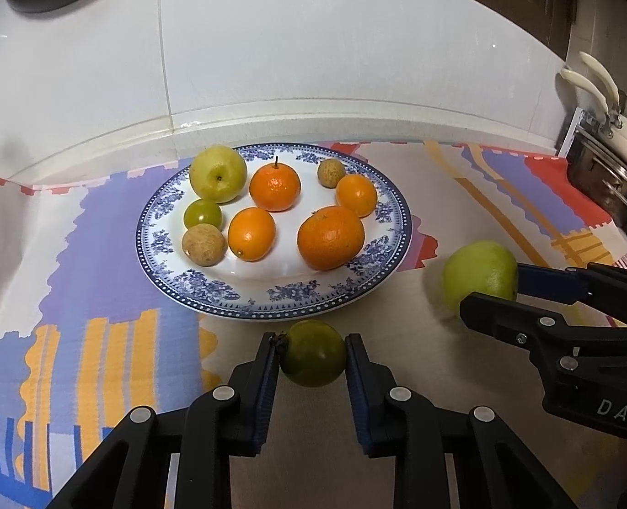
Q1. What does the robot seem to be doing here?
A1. It seems to be moving a small green fruit to or from a plate of other produce.

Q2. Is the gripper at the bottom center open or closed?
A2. Closed around a fruit

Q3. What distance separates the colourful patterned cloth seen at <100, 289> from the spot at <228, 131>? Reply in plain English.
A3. From the colourful patterned cloth seen at <100, 289> to the spot at <228, 131> it is 205 millimeters.

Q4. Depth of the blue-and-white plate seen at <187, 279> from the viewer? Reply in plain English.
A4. The blue-and-white plate seen at <187, 279> sits 161 millimeters from the camera.

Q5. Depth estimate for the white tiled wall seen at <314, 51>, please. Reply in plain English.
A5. The depth of the white tiled wall seen at <314, 51> is 247 millimeters.

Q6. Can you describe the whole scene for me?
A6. A patterned plate holding orange, green and brownish round produce sits on a colorful cloth in front of a white tiled wall. Black gripper jaws hold a small green fruit in the foreground, while another black gripper is beside a green fruit on the right. Some metal cookware with pale handles is partly visible at the right edge.

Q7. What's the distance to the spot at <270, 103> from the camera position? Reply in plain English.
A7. Judging by eye, the spot at <270, 103> is 279 millimeters from the camera.

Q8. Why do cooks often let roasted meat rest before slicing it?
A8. Resting helps the meat hold on to more of its juices when it is cut.

